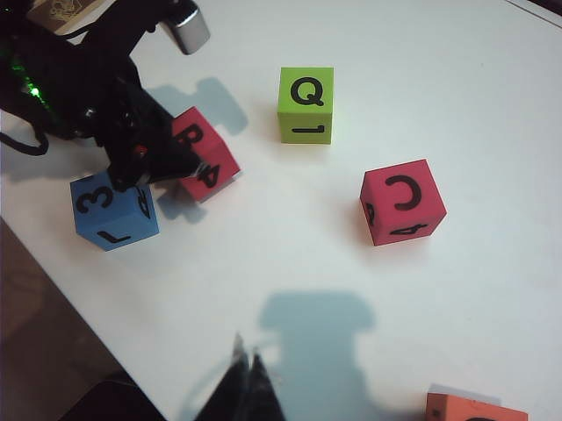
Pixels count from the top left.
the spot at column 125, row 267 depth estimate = 14.2in
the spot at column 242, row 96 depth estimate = 16.9in
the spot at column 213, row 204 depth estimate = 15.0in
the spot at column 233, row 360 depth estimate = 12.7in
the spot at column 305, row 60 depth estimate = 17.4in
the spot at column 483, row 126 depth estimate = 15.5in
